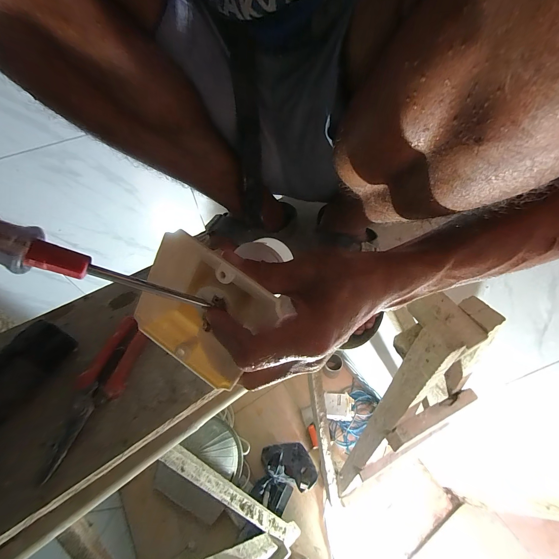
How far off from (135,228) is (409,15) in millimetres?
984

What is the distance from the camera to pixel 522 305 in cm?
59.6

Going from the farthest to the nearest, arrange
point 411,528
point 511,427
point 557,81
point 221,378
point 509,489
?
1. point 411,528
2. point 509,489
3. point 511,427
4. point 221,378
5. point 557,81

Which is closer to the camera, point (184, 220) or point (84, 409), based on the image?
point (84, 409)

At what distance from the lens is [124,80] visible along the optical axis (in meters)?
0.189

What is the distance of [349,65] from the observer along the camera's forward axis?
160 mm

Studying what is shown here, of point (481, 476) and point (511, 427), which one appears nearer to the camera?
point (511, 427)

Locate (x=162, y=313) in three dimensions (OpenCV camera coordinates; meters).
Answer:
(-0.086, 0.026, 0.197)

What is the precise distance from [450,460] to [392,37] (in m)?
1.556

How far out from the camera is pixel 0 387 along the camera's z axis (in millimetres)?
268

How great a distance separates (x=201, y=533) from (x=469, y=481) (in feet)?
4.288

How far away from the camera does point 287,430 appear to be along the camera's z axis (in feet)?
5.219

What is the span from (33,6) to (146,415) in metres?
0.332

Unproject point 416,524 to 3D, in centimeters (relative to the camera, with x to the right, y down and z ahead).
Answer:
(67.5, 120.3, 130.5)

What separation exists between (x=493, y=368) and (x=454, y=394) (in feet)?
0.595

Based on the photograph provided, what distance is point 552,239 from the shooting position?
0.194 m

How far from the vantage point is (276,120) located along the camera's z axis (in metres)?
0.287

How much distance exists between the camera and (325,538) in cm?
130.8

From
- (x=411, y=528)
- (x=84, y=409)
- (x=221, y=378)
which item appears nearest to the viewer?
(x=221, y=378)

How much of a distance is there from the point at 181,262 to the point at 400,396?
0.549 metres

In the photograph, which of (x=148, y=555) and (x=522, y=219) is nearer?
(x=522, y=219)

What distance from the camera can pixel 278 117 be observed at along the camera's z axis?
284mm

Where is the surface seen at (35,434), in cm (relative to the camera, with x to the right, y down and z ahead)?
(-25.2, 16.1, 27.5)
